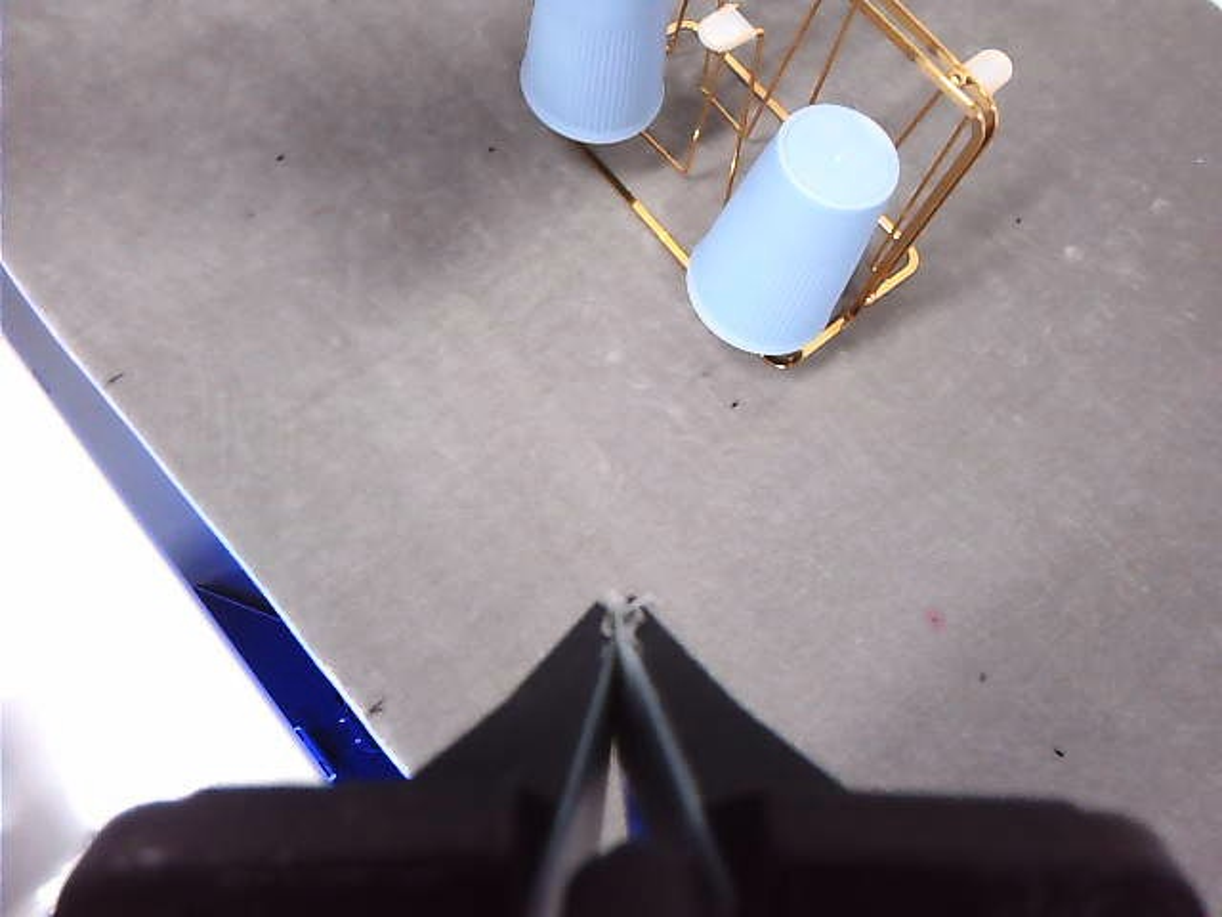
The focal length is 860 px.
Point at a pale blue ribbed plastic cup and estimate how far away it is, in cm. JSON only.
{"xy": [770, 272], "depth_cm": 40.2}
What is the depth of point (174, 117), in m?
0.50
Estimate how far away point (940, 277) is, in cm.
53.7
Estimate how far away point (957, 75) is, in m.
0.37
